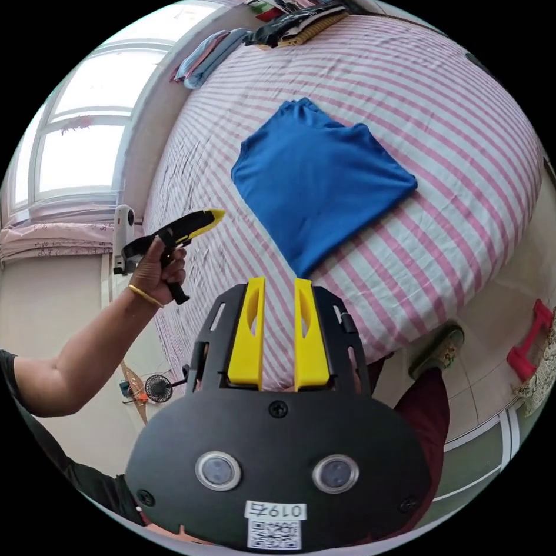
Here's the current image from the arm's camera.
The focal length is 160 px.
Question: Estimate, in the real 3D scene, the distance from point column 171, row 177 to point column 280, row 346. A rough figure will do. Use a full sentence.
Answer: Going straight from point column 171, row 177 to point column 280, row 346 covers 49 inches.

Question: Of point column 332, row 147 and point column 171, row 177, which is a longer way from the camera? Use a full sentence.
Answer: Comparing how far point column 332, row 147 and point column 171, row 177 are from the camera, the farther is point column 171, row 177.

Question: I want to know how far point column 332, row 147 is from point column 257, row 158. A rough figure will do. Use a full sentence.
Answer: A string stretched from point column 332, row 147 to point column 257, row 158 would measure 8 inches.

